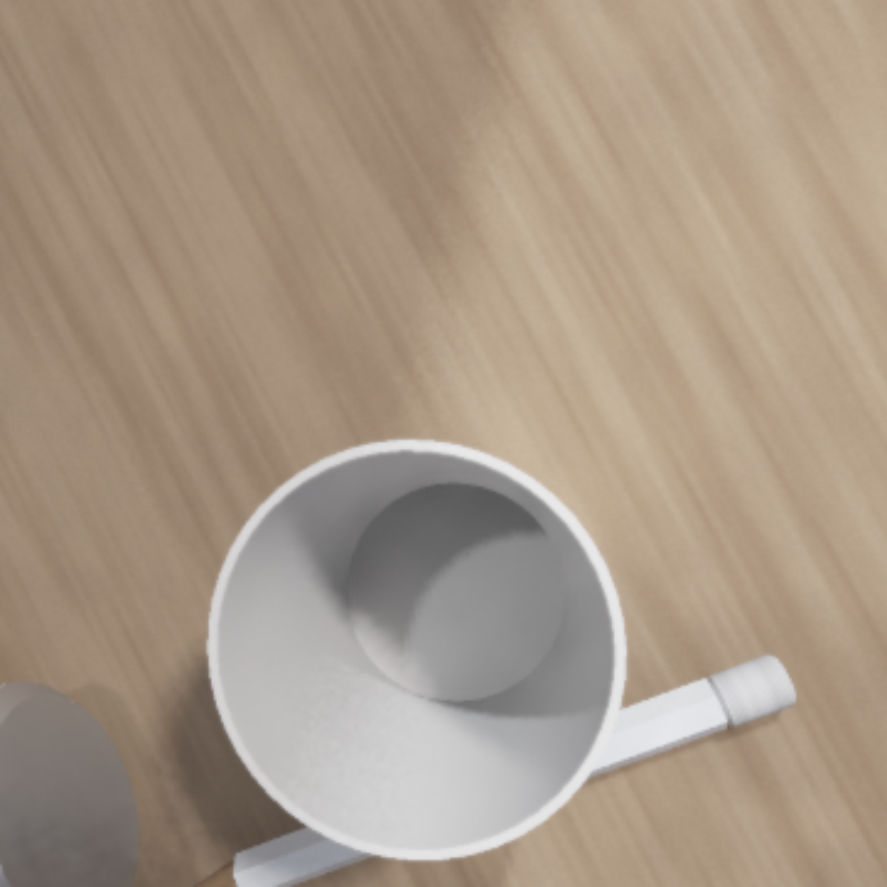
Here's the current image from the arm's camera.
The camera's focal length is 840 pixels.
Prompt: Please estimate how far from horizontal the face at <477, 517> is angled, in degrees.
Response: 0

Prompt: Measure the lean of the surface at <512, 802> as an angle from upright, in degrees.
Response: 2

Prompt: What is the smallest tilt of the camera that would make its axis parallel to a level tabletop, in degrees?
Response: 83

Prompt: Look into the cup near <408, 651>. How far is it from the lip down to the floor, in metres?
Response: 0.06

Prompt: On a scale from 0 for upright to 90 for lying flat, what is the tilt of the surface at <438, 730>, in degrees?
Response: 3

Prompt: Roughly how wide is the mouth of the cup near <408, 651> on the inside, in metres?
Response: 0.05

